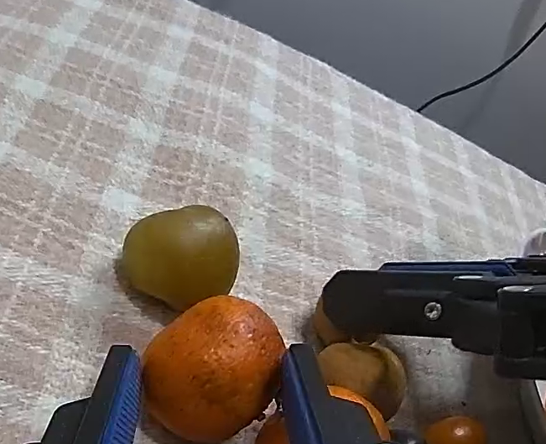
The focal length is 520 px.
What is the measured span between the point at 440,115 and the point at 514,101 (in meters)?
0.087

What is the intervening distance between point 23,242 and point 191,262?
0.051 meters

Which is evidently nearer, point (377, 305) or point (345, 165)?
point (377, 305)

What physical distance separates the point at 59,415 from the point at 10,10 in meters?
0.189

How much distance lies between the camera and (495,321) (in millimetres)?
111

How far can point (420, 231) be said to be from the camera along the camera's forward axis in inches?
9.76

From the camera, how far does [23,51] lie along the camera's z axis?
0.611 feet

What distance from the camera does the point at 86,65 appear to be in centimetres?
20.0

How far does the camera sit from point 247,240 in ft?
0.611

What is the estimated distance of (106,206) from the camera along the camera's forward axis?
16.3 cm

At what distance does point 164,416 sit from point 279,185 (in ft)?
0.385

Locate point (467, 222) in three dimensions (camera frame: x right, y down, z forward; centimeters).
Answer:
(11.1, 0.0, 27.9)

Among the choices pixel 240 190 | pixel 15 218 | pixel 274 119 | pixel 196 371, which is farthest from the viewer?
pixel 274 119

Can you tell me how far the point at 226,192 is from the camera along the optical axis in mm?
195

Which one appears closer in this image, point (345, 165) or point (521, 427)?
point (521, 427)

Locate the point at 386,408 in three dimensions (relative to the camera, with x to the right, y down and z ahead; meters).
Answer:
(0.036, 0.056, 0.149)

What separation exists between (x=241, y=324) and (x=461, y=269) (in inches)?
3.00

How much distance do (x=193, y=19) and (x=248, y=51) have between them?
1.36 inches

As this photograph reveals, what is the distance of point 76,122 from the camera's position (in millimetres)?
178

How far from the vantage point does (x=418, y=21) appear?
1.445ft

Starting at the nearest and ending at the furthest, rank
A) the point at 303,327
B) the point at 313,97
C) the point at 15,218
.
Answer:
1. the point at 15,218
2. the point at 303,327
3. the point at 313,97

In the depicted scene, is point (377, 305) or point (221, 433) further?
point (377, 305)

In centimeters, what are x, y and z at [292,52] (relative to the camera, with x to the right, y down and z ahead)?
(1.3, -10.0, 29.4)
